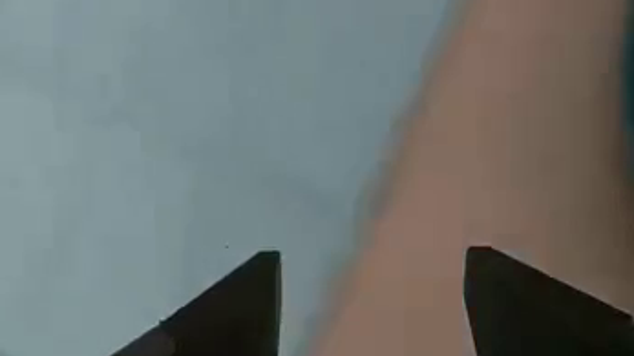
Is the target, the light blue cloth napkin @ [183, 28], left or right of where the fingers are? left
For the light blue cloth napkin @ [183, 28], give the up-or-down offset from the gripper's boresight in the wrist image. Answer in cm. 3.0 up
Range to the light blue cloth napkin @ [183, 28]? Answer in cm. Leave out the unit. 23.2
